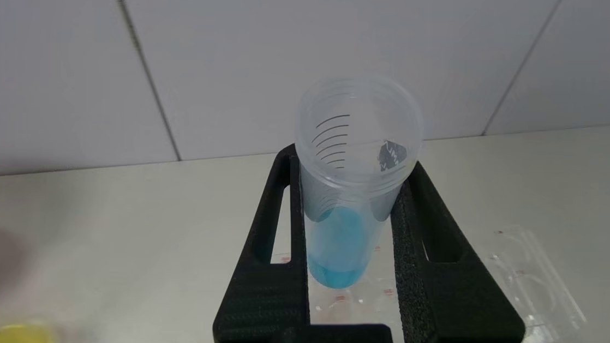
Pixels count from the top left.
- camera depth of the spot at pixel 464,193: 419 millimetres
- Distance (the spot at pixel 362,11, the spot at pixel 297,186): 267 millimetres
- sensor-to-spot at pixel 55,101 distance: 341 millimetres
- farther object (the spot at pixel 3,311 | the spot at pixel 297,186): the spot at pixel 3,311
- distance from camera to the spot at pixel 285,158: 119 millimetres
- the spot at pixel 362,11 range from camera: 320 millimetres
